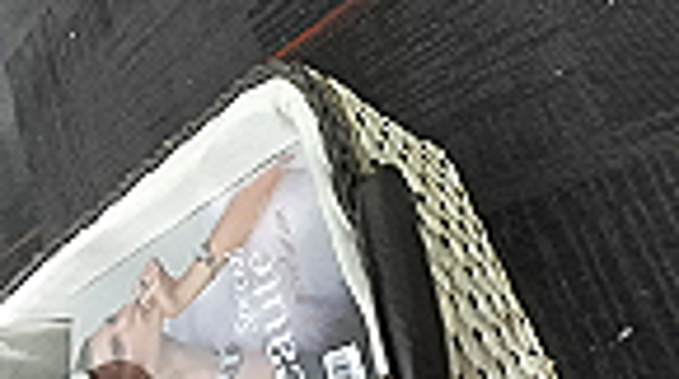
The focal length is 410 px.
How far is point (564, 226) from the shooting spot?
325mm

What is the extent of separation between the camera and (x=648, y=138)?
0.30 metres

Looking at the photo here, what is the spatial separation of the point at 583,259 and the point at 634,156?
0.09 m

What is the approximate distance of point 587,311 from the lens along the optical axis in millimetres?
317

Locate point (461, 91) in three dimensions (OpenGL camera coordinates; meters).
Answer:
(0.108, 0.087, -0.366)

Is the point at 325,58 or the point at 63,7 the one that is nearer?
the point at 325,58

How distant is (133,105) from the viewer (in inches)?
24.49

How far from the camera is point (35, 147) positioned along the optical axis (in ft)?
2.59

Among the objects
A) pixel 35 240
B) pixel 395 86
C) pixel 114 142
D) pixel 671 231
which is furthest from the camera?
pixel 35 240

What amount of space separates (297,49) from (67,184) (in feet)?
1.76

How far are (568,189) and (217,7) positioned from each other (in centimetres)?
45.9

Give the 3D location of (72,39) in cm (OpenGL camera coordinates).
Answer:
(-46.6, 26.1, -71.1)

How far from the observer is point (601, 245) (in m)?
0.31

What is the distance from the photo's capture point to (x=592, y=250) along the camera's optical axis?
31.5 centimetres

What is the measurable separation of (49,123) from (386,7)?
0.69 meters

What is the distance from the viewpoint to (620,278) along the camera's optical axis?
1.007 feet

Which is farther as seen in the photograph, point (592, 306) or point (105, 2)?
point (105, 2)

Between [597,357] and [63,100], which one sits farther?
[63,100]

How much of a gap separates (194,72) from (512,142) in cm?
41.7

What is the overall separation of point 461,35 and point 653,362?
0.30 metres

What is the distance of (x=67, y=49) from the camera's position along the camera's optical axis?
0.72m

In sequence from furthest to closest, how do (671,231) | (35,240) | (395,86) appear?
(35,240) > (395,86) > (671,231)

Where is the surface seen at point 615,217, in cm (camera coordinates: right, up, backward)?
(20.8, -2.1, -30.8)
